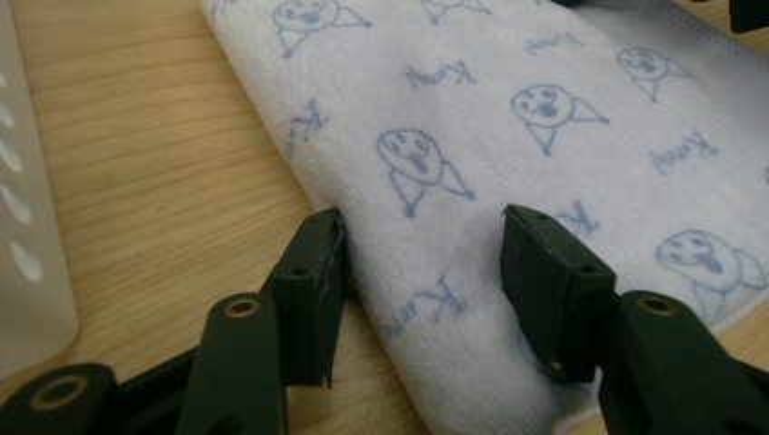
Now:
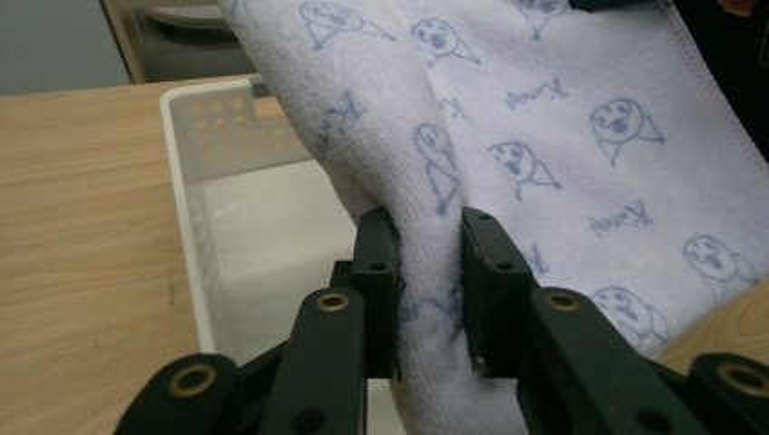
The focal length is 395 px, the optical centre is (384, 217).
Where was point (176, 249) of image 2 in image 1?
out of view
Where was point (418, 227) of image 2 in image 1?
moved
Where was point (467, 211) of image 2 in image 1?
moved
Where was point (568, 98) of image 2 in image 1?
moved
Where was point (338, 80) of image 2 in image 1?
moved
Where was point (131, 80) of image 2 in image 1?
out of view
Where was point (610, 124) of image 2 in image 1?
moved
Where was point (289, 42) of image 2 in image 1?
moved
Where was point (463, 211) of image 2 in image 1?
moved
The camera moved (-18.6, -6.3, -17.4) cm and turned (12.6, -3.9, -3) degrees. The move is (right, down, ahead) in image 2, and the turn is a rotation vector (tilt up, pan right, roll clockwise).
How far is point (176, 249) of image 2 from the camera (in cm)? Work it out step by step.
In image 1: out of view, so can't triangulate
Estimated depth ≈ 29.3 cm
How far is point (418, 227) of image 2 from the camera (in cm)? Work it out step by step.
In image 1: it moved, so can't triangulate
Estimated depth ≈ 9.2 cm
